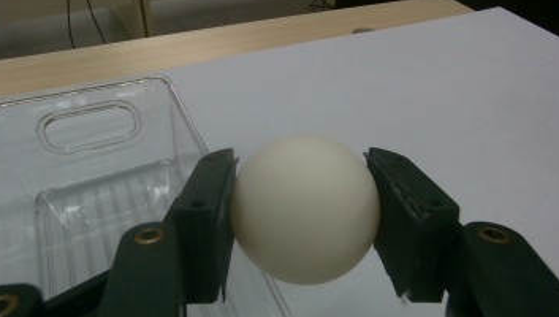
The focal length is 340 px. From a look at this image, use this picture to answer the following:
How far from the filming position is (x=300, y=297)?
199 mm

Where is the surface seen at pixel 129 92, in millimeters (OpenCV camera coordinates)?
(-90, -39, 201)

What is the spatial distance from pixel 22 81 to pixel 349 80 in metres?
0.323

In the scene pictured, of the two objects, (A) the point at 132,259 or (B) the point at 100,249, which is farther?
(B) the point at 100,249

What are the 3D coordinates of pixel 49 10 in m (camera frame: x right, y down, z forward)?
(-0.784, -0.506, 1.134)

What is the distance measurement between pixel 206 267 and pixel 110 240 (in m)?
0.157

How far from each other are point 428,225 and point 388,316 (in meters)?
0.162

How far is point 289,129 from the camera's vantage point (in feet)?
0.967

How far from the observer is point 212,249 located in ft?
0.252

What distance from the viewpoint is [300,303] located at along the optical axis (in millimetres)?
197

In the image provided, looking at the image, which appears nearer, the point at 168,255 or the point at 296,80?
the point at 168,255

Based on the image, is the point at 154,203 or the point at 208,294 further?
the point at 154,203

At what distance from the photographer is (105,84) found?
19.1cm

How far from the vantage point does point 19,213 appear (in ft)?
0.686

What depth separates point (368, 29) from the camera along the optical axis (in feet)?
1.610

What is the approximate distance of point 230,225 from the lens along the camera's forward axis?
9.2cm

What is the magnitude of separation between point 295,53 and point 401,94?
0.121 m
